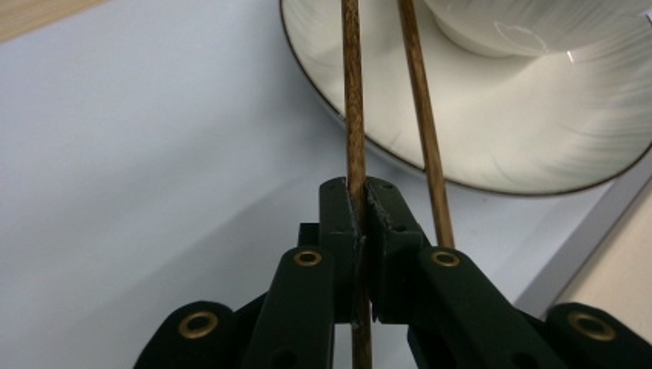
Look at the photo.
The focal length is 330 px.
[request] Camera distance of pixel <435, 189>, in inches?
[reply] 5.0
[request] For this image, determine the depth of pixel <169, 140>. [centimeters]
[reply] 15.0
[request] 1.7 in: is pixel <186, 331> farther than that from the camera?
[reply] Yep.
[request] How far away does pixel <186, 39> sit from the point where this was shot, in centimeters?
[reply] 17.0
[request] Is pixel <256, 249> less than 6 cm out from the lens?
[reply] Nope.
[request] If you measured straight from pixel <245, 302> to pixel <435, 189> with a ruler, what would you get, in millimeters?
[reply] 85
